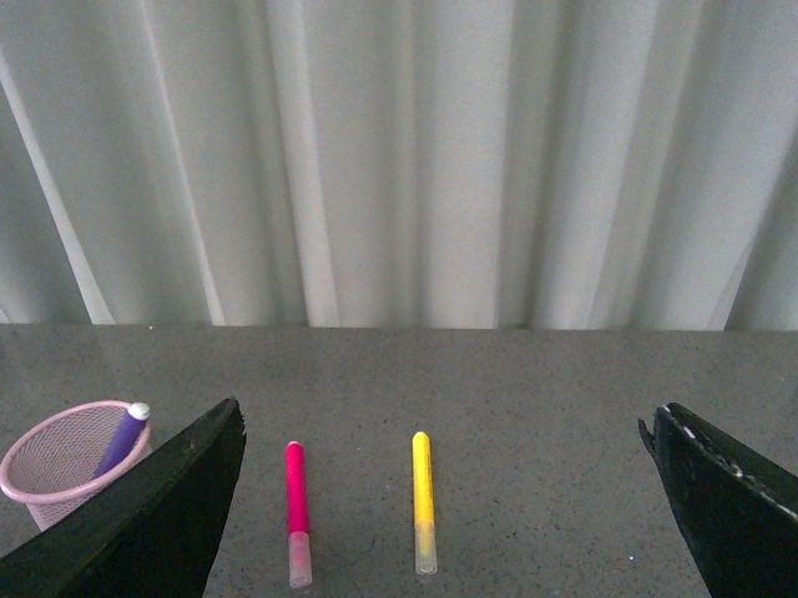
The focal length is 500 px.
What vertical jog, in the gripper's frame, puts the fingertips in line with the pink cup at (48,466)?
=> 20.9 cm down
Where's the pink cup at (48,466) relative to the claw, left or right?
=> Left
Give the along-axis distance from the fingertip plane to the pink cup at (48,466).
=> 17.2 cm
